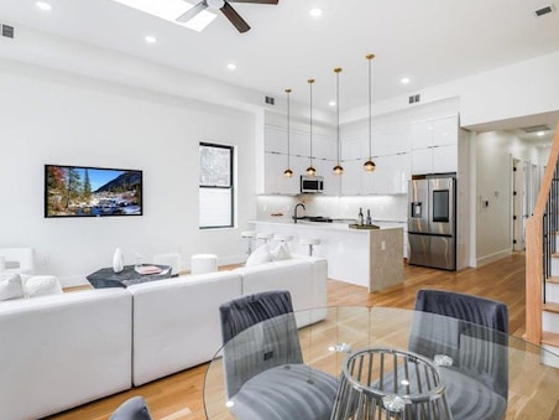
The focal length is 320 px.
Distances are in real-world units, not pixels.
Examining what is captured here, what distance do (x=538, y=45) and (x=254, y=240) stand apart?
559 cm

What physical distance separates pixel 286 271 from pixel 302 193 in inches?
183

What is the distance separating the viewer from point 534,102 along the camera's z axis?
4.71 m

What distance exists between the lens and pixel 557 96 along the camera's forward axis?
4520 millimetres

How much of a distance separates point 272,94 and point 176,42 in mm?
2532

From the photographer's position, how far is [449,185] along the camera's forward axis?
18.9 ft

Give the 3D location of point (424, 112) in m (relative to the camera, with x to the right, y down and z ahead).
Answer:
(2.98, -2.01, 6.42)

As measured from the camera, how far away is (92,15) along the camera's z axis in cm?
373

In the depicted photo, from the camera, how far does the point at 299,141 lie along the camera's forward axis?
7.36 m

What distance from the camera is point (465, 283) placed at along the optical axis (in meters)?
4.92

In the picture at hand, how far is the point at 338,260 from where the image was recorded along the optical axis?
517cm

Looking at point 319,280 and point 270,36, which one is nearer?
point 319,280

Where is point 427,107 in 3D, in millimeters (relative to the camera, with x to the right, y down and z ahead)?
(2964, -2063, 6274)

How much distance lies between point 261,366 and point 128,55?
16.1ft

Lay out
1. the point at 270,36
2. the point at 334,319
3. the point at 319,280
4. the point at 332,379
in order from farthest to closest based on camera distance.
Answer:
1. the point at 270,36
2. the point at 319,280
3. the point at 334,319
4. the point at 332,379

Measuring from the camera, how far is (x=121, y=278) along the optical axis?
348 centimetres

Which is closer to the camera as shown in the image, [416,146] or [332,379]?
[332,379]

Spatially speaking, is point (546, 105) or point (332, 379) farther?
point (546, 105)

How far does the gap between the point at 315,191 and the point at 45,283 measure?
19.6 feet

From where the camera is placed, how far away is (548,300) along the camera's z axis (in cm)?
266

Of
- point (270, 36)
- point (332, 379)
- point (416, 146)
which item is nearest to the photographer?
point (332, 379)

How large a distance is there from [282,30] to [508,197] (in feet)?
21.6

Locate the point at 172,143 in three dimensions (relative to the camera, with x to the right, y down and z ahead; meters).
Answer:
(-1.93, -1.21, 5.78)
